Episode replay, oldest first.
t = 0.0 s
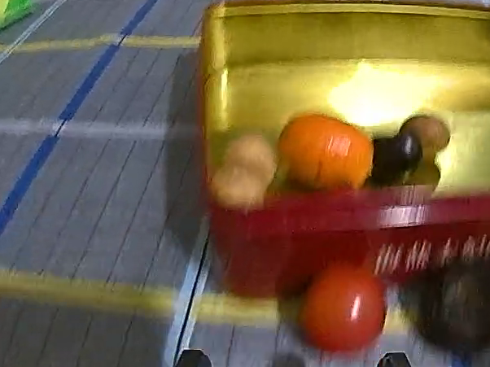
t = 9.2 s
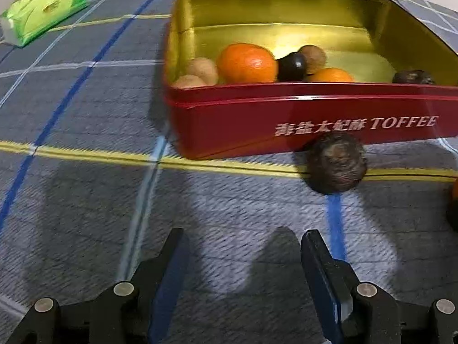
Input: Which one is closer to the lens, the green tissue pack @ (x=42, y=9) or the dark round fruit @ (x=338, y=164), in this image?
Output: the dark round fruit
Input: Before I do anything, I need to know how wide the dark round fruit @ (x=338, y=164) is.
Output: around 0.035 m
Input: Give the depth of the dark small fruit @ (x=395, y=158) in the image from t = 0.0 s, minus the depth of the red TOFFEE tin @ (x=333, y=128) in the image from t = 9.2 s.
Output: 0.068 m
